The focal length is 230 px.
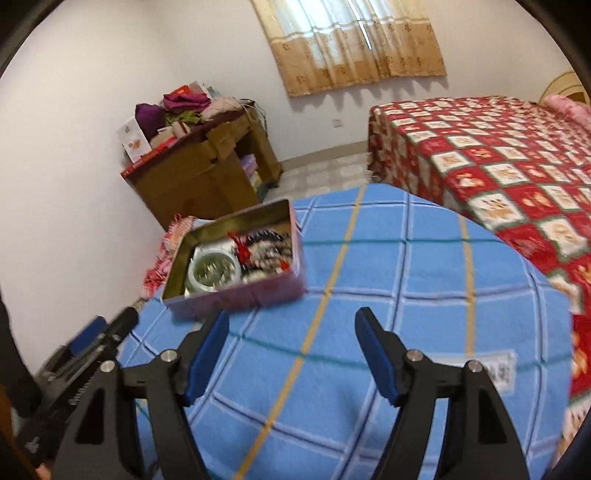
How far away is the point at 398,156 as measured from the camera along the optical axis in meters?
0.75

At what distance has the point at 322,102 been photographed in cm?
169.4

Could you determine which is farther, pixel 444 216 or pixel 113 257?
pixel 113 257

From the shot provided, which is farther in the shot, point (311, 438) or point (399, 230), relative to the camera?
point (399, 230)

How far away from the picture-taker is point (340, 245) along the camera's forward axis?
294 millimetres

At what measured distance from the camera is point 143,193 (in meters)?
1.17

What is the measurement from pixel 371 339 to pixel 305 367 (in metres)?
0.13

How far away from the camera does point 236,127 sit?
1.39 m

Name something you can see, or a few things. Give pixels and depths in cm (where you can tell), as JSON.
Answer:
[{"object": "red patterned cover", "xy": [499, 162]}, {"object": "blue checked cloth", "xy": [388, 295], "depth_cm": 21.7}, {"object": "pink metal tin", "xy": [236, 297], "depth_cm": 26.1}, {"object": "pale green bangle", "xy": [214, 271]}]

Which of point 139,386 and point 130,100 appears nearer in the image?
point 139,386

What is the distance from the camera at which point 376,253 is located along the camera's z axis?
261 millimetres

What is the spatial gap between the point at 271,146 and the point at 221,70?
0.94m

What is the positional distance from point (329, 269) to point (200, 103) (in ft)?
5.03

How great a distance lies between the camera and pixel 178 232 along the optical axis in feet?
3.66

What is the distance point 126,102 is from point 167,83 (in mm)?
592

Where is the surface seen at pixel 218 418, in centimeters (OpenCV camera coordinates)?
(-7.1, 16.8, 17.5)

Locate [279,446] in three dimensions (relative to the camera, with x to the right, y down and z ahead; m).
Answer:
(-0.008, 0.169, 0.142)

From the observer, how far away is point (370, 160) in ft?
4.23
